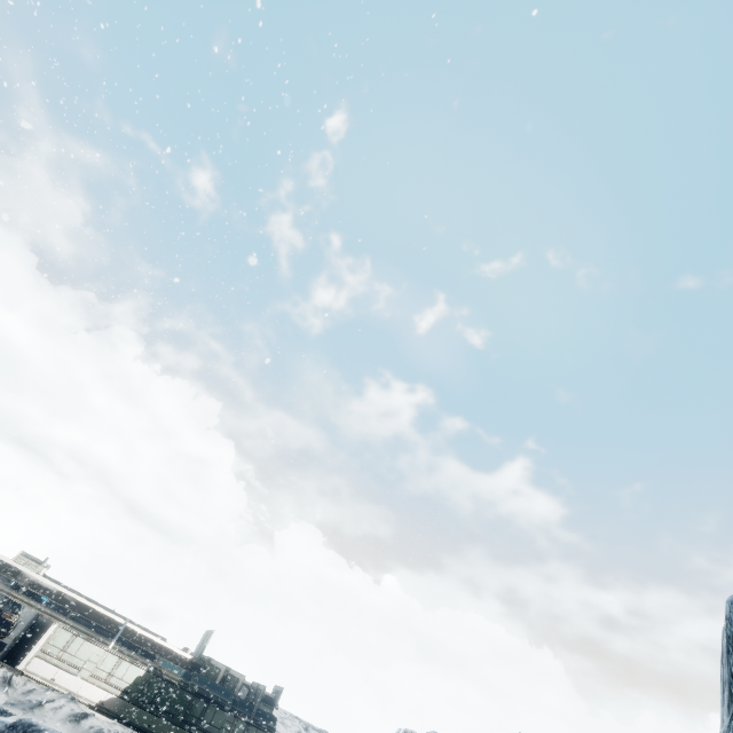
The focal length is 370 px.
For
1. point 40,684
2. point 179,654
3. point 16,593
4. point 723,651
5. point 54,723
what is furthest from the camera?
point 179,654

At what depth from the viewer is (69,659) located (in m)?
25.0

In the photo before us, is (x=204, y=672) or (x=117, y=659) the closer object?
(x=117, y=659)

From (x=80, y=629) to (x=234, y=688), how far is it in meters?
12.8

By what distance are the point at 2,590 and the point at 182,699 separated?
1474 centimetres

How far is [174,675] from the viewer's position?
27.7 m

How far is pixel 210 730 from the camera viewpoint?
26719 mm

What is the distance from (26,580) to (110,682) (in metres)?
9.93

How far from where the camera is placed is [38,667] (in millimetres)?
24141

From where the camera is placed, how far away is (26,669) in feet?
78.3

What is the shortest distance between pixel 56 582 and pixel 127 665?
36.0 feet

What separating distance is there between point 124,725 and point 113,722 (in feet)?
2.54

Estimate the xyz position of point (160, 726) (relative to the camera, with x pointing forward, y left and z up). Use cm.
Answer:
(2558, 1435, -2514)

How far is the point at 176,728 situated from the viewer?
25.9 metres

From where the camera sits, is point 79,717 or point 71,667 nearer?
point 79,717

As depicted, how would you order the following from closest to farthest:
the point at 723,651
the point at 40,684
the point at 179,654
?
the point at 723,651
the point at 40,684
the point at 179,654

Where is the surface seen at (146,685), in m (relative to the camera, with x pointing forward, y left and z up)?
(26.22, 15.77, -22.82)

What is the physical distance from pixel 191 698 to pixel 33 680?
400 inches

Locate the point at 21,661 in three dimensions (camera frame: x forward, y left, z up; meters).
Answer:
(24.00, 22.61, -19.31)

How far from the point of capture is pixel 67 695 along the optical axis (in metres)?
22.7

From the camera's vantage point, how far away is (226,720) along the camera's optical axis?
89.9 feet

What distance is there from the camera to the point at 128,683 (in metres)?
25.8
